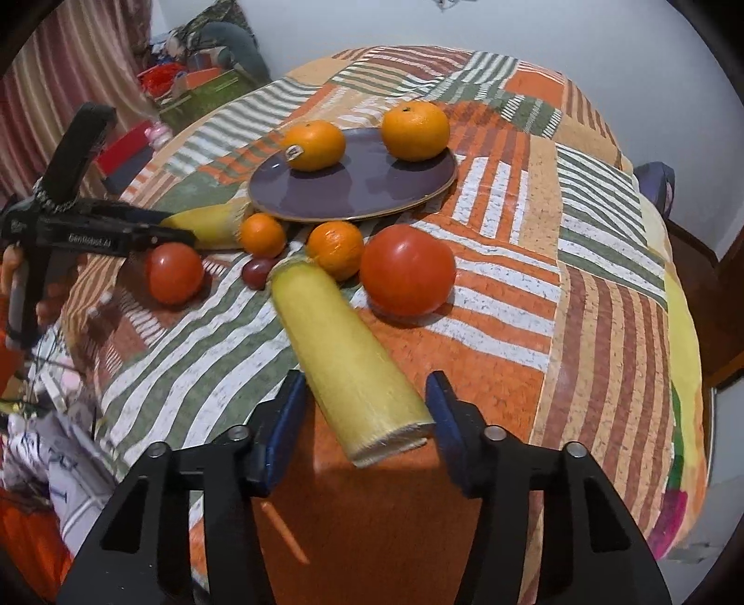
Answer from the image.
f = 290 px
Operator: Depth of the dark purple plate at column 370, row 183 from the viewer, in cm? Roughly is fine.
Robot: I'd estimate 24 centimeters.
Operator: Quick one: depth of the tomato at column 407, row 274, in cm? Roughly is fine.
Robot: The camera is 14 centimeters from the tomato at column 407, row 274.
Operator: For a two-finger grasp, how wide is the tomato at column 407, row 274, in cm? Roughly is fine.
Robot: 5 centimeters, roughly.
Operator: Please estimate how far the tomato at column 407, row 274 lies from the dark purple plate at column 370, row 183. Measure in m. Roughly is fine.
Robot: Best guess: 0.14 meters.
